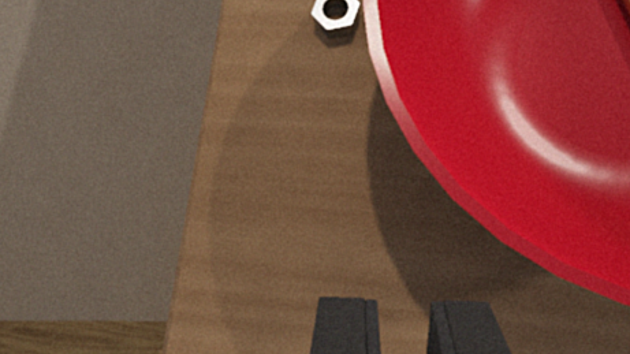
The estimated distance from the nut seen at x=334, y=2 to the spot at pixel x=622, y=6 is 8.6 centimeters.
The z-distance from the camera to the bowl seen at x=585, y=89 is 16.1 centimeters.
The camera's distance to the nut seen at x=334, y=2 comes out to 17.9 centimeters.
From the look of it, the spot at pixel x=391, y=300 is 15.9 centimeters from the camera.
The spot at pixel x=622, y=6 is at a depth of 16.6 centimeters.
